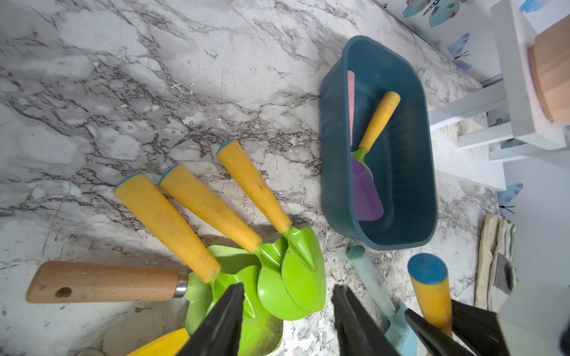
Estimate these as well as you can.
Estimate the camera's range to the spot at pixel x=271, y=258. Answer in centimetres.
about 19.8 centimetres

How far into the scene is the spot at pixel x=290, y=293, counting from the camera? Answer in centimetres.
about 20.2 centimetres

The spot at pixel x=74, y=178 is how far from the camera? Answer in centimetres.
about 15.7 centimetres

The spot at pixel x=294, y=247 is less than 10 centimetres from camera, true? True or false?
false

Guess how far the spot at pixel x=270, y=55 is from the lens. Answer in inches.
about 10.1 inches

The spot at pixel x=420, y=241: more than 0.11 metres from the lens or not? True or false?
true

